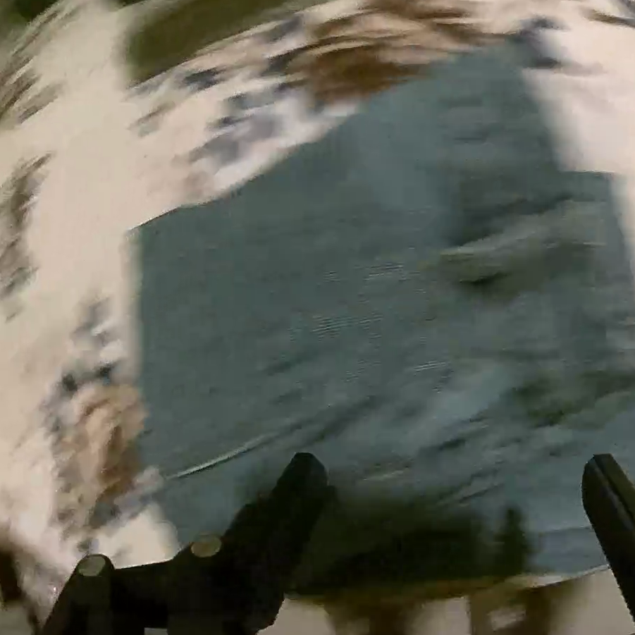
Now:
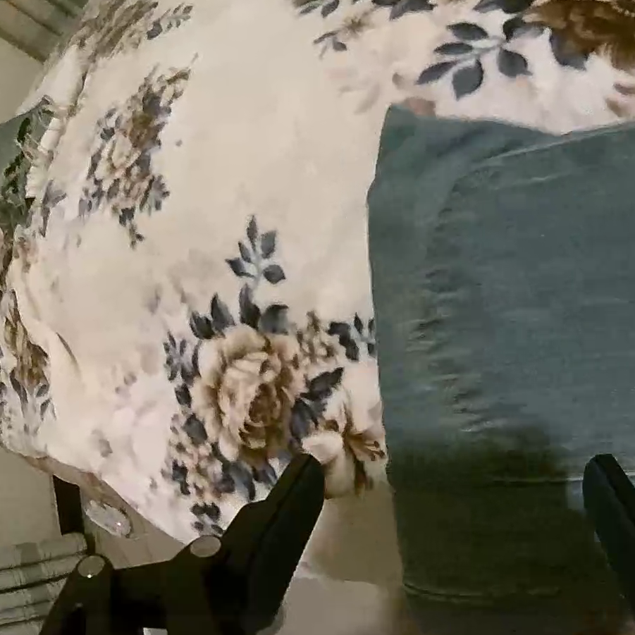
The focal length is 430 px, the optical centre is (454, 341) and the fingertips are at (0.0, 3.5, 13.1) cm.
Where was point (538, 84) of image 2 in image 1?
[282, 142]
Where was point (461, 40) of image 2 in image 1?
[234, 112]
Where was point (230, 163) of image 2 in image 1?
[77, 240]
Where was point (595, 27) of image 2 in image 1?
[344, 75]
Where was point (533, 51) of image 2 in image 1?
[285, 111]
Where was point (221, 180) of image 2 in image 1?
[72, 254]
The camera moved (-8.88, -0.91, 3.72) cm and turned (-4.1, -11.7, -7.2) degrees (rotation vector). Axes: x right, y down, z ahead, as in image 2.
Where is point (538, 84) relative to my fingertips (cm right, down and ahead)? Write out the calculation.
In image 1: (282, 142)
Lens distortion: too large to triangulate
Depth ≈ 20.8 cm
Right of the camera ≈ 4.8 cm
Down from the camera ≈ -14.5 cm
Offset = (right, down, depth) − fingertips = (4.8, -14.5, 20.8) − (0.0, 3.5, 13.1) = (4.8, -18.0, 7.7) cm
Between the fingers? no
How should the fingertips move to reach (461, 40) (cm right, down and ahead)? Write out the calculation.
In image 1: (234, 112)
Lens distortion: too large to triangulate
Depth ≈ 22.1 cm
Right of the camera ≈ 0.5 cm
Down from the camera ≈ -18.9 cm
Offset = (right, down, depth) − fingertips = (0.5, -18.9, 22.1) − (0.0, 3.5, 13.1) = (0.5, -22.4, 9.0) cm
Between the fingers? no
